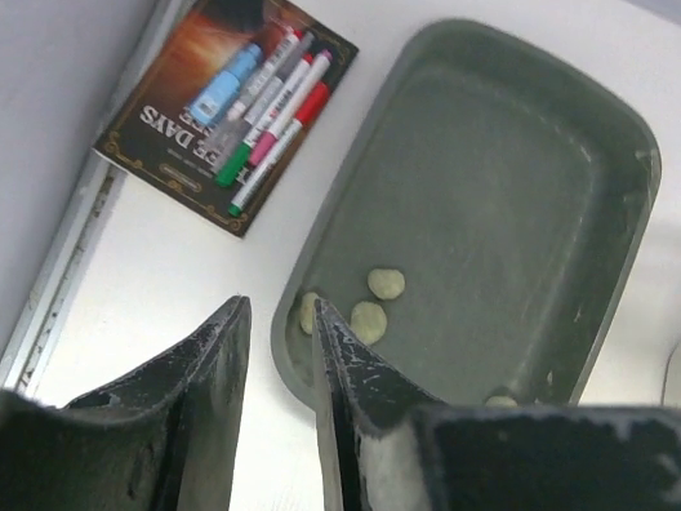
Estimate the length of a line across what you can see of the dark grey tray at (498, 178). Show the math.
Actual span: about 25.9 cm
Opposite edges: (332, 187), (614, 308)
Apparent span = sqrt((614 - 332)^2 + (308 - 187)^2) = 307 px
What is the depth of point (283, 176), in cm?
45.7
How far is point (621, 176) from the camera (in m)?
0.47
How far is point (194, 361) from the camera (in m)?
0.10
